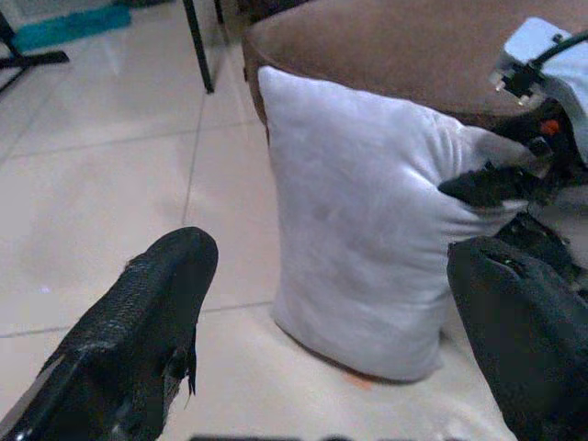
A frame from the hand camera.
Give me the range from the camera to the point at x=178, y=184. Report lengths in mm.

878 millimeters

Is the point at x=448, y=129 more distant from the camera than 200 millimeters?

Yes

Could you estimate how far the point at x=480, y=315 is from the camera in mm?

85 millimeters

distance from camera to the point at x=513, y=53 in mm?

226 millimeters

